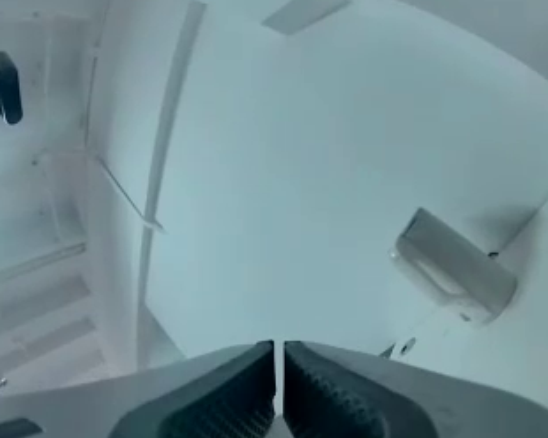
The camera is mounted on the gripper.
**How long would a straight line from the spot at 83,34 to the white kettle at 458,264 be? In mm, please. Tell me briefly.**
Straight line: 2107 mm.

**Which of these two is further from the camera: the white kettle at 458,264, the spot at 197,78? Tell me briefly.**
The spot at 197,78, by depth.

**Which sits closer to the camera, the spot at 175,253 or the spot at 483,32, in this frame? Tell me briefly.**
The spot at 483,32 is in front.

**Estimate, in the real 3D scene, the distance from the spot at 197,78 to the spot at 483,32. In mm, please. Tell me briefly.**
It's about 955 mm.

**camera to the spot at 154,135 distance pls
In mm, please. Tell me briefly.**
Roughly 1140 mm.

